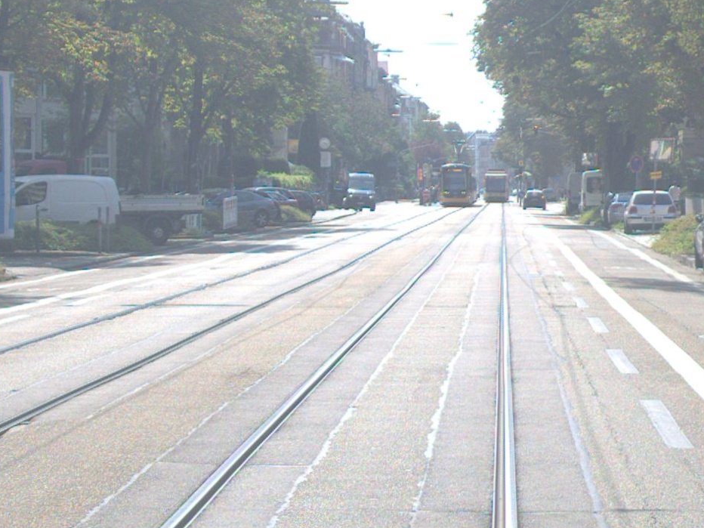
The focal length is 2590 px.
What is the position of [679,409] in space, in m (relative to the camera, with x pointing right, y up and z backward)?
(2.20, -0.97, -17.30)

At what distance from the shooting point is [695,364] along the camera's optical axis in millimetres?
22115

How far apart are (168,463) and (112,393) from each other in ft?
15.6

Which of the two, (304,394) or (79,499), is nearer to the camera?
(79,499)

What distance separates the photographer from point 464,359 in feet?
73.9

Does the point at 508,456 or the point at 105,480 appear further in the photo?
the point at 508,456

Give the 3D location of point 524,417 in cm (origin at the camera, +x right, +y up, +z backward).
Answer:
(114, -101, -1711)

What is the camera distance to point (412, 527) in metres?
11.4

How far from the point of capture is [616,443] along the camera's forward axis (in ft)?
49.6

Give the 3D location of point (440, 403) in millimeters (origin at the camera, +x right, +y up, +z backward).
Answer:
(610, -951, -17766)

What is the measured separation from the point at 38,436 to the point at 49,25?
42.3 meters

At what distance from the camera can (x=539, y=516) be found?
11.9 m

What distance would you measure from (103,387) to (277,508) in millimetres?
7380

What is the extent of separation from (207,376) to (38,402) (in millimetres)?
2564

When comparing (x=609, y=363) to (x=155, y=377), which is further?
(x=609, y=363)

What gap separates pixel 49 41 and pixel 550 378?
38807mm

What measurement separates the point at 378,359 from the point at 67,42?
112 ft

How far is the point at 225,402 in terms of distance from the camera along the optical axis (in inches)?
704

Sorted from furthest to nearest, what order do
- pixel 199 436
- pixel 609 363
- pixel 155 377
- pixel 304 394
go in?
pixel 609 363
pixel 155 377
pixel 304 394
pixel 199 436

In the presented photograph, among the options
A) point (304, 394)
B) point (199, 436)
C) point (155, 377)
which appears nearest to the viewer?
point (199, 436)

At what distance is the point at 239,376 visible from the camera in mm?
20118

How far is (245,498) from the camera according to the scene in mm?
12577

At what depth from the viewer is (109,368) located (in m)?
21.2
